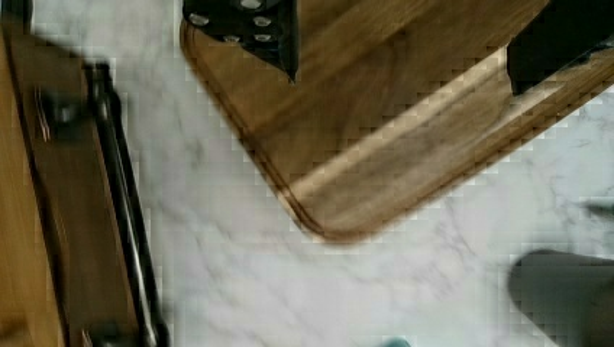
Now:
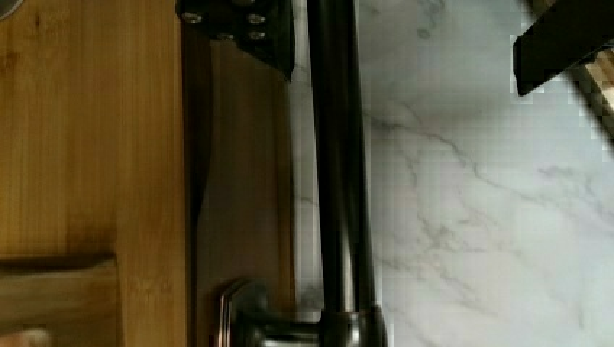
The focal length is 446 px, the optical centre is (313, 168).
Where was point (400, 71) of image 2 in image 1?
[185, 188]
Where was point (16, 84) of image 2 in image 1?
out of view
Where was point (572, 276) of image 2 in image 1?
[282, 286]
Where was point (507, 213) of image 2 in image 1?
[248, 259]
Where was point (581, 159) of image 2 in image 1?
[279, 226]
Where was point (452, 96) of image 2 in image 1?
[214, 199]
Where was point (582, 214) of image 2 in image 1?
[283, 254]
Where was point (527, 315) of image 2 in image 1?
[264, 310]
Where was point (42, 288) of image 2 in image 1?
out of view
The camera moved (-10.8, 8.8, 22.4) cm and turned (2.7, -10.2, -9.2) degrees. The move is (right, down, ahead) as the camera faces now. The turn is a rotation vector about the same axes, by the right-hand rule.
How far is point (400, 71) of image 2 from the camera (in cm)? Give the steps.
Match in image 1: (185, 188)
Lens distortion: small
Without the rotation = (185, 188) rotated by (-2.7, 10.2, 9.2) degrees = (264, 194)
Shift in x = 264 - 400 = -136 px
Pixels from centre = 264 - 313 = -49 px
Depth = (focal length * move right - pixels from centre * move ahead) / shift = (446 * (-10.8) - (-49) * 22.4) / (-136) = (-4816.8 - (-1097.6)) / (-136) = -3719.2 / (-136) = 27.3 cm
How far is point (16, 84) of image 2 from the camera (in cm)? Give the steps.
Match in image 1: out of view, so can't triangulate
Estimated depth: about 18.1 cm
